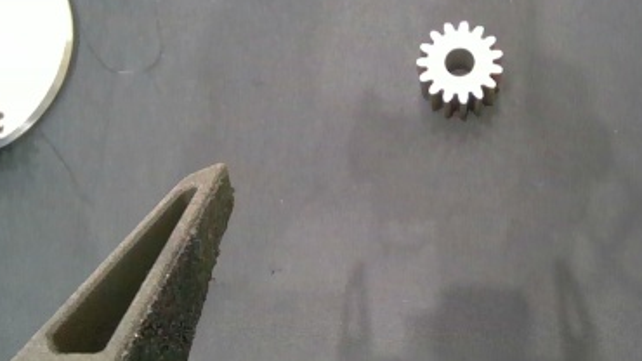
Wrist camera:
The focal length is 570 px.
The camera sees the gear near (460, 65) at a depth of 28.4 cm.
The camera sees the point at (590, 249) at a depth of 26.4 cm.
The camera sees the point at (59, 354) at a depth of 8.1 cm.
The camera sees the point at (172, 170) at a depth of 32.2 cm.
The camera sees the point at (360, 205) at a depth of 29.5 cm.
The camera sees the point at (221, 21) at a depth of 33.1 cm.
